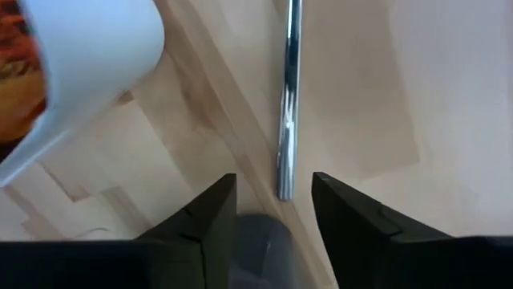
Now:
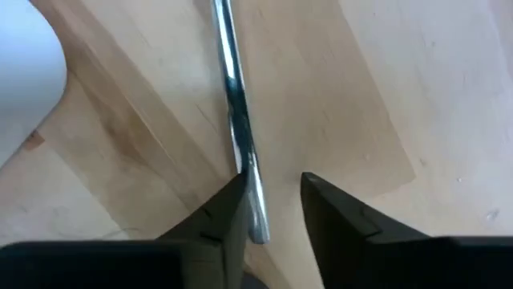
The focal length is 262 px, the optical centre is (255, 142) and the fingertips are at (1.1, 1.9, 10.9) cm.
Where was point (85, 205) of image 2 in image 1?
[157, 155]
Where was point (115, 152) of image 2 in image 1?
[188, 112]
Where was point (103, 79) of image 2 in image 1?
[190, 56]
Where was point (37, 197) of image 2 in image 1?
[120, 143]
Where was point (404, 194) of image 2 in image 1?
[407, 173]
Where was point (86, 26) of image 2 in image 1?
[185, 14]
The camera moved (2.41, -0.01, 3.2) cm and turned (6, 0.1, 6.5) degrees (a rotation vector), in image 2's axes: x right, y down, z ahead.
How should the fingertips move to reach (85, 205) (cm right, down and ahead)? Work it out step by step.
Same point in image 1: (157, 155)
Lens distortion: small
Without the rotation = (157, 155) rotated by (-6, -0.1, -6.5) degrees = (159, 194)
Disparity in x = 159 - 85 = 74 px
Pixels from centre = 159 - 255 = -96 px
Depth = (focal length * move right - pixels from centre * move ahead) / disparity = (262 * 2.41 - (-96) * 3.2) / 74 = (631.42 - (-307.2)) / 74 = 938.62 / 74 = 12.7 cm
Right of the camera ~ -8.4 cm
Down from the camera ~ 3.1 cm
From the fingertips = (right, down, depth) - fingertips = (-8.4, 3.1, 12.7) - (1.1, 1.9, 10.9) = (-9.5, 1.2, 1.8) cm
If I closed now, would that point be between the fingertips? no
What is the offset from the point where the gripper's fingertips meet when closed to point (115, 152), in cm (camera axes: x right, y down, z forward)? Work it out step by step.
Same point in image 1: (188, 112)
Lens distortion: small
Without the rotation = (188, 112) rotated by (-6, -0.1, -6.5) degrees = (186, 147)
Disparity in x = 186 - 115 = 71 px
Pixels from centre = 186 - 255 = -69 px
Depth = (focal length * move right - pixels from centre * move ahead) / disparity = (262 * 2.41 - (-69) * 3.2) / 71 = (631.42 - (-220.8)) / 71 = 852.22 / 71 = 12.0 cm
Right of the camera = (x - centre x) * depth / focal length = (115 - 255) * 12.0 / 262 = -6.4 cm
Down from the camera = (y - centre y) * depth / focal length = (152 - 142) * 12.0 / 262 = 0.5 cm
From the fingertips = (right, down, depth) - fingertips = (-6.4, 0.5, 12.0) - (1.1, 1.9, 10.9) = (-7.5, -1.4, 1.1) cm
If I closed now, would that point be between the fingertips? no
